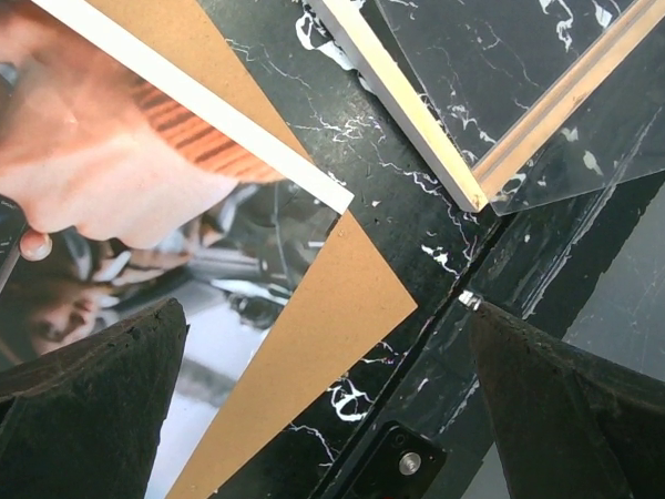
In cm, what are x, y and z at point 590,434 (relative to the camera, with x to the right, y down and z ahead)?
(4.4, 3.1, 8.1)

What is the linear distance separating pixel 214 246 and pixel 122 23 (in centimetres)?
14.0

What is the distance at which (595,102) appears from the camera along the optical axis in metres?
0.403

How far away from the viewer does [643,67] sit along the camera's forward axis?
409 millimetres

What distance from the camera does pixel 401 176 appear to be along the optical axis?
13.89 inches

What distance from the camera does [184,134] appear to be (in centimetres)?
29.3

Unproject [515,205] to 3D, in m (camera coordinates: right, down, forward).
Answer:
(0.151, -0.036, 0.395)

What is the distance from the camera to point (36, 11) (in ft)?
0.841

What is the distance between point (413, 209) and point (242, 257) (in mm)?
133

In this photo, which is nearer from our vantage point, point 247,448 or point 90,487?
point 90,487

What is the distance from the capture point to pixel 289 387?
345 millimetres

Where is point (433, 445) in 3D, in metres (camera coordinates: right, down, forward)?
(0.087, 0.168, 0.409)

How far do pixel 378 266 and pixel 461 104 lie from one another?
137 mm

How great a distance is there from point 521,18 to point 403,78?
0.397 ft

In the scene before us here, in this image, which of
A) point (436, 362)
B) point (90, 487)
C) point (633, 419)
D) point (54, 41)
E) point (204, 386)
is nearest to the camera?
point (633, 419)

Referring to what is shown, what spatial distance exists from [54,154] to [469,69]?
0.286 metres

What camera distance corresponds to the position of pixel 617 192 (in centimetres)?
42.9

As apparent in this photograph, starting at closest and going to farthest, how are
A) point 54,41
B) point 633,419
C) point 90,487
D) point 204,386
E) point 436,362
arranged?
point 633,419 → point 90,487 → point 54,41 → point 204,386 → point 436,362

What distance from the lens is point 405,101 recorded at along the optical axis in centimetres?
32.9

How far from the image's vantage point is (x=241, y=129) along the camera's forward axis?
30.3 cm

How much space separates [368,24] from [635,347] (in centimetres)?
40.3

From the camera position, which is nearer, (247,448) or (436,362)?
(247,448)

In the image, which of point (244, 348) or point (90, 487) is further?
point (244, 348)
